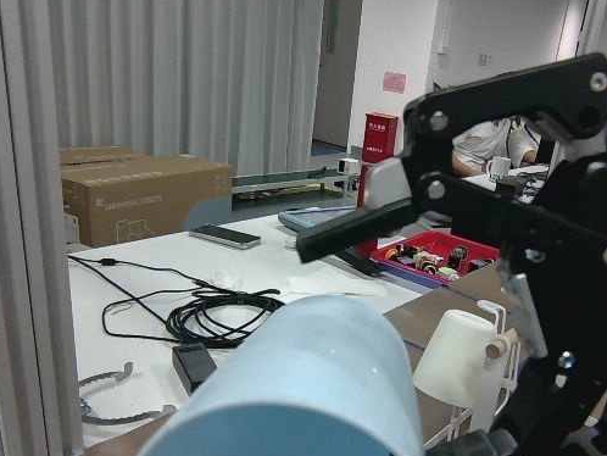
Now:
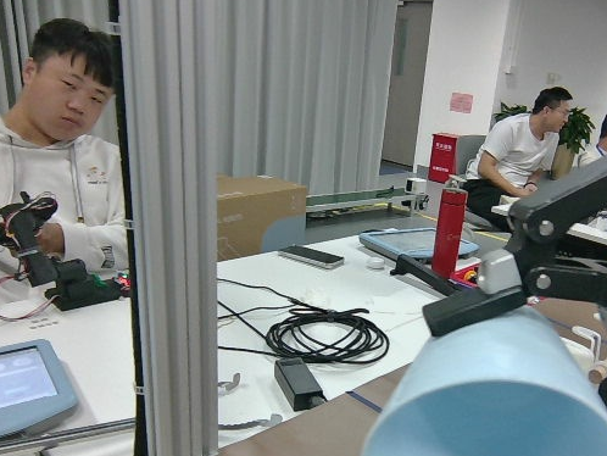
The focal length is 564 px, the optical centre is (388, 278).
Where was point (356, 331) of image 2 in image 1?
[266, 312]
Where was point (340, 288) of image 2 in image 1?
[254, 269]
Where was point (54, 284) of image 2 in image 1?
out of view
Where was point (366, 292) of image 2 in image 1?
[282, 272]
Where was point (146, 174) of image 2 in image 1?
out of view
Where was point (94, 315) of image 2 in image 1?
out of view
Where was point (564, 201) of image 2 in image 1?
moved
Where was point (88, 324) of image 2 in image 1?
out of view
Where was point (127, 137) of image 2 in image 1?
out of view
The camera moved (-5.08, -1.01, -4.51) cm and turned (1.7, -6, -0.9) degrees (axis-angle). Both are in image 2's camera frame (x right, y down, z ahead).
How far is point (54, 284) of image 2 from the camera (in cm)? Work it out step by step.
In image 1: out of view, so can't triangulate
Depth ≈ 107.9 cm
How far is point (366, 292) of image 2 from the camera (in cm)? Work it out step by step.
In image 1: (282, 272)
Lens distortion: small
Without the rotation = (282, 272) rotated by (-1.7, 6, 0.9) degrees = (342, 288)
Shift in x = 342 − 366 = -24 px
Pixels from centre = 342 − 388 = -46 px
Depth = (focal length × move right − pixels from centre × move ahead) ÷ shift = (564 × (-5.08) − (-46) × (-4.51)) ÷ (-24) = (-2865.12 − 207.46) ÷ (-24) = -3072.58 ÷ (-24) = 128.0 cm
